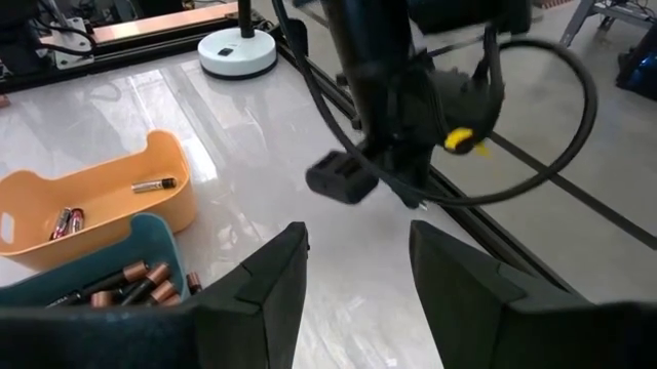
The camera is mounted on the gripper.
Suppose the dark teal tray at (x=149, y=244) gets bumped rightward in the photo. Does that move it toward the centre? Yes
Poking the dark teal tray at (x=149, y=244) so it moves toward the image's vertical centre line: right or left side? Left
